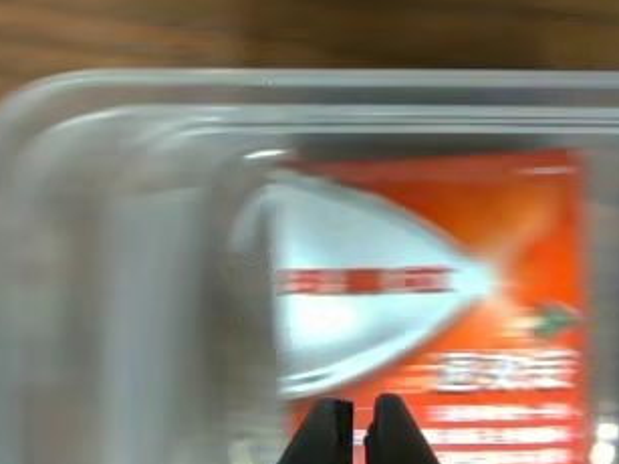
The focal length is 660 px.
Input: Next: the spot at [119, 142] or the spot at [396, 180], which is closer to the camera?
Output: The spot at [396, 180] is nearer the lens.
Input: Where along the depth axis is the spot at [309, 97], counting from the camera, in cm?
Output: About 17.8 centimetres.
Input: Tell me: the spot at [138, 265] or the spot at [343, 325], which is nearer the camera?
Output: Should be the spot at [343, 325].
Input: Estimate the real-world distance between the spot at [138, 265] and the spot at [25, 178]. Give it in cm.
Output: I get 4.0 centimetres.
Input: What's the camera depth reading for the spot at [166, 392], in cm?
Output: 19.3 centimetres, roughly.
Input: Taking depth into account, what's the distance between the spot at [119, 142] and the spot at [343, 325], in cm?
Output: Somewhere around 8.6 centimetres.
